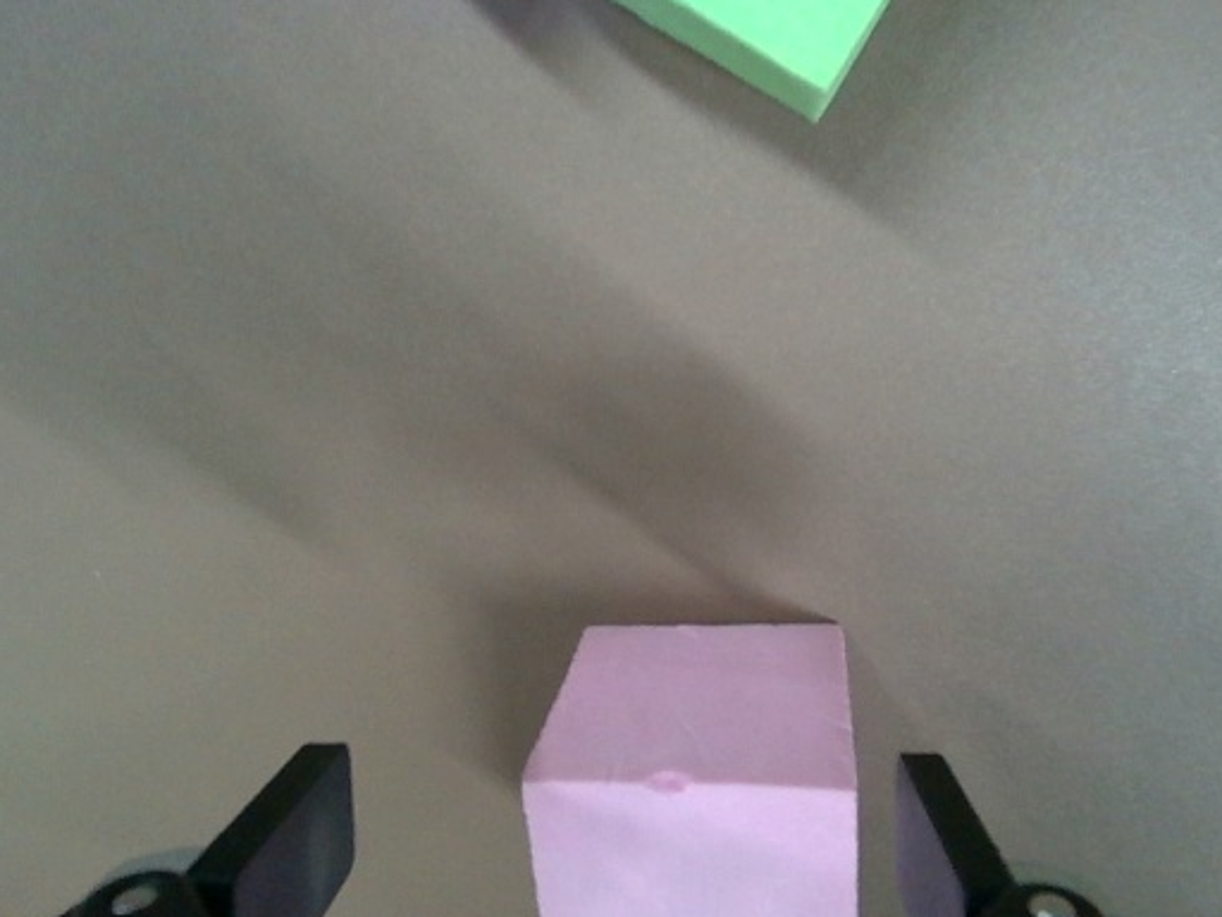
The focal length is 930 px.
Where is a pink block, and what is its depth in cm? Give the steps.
Location: (688, 784)
Endpoints: (528, 819), (855, 819)
Size in the image = 855 - 528 = 327 px
Physical size ~ 5.8 cm
Depth = focal length * physical size / size in the image = 930 * 5.8 / 327 = 16.5 cm
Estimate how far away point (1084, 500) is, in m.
0.20
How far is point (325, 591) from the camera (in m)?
0.23
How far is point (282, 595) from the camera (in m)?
0.23
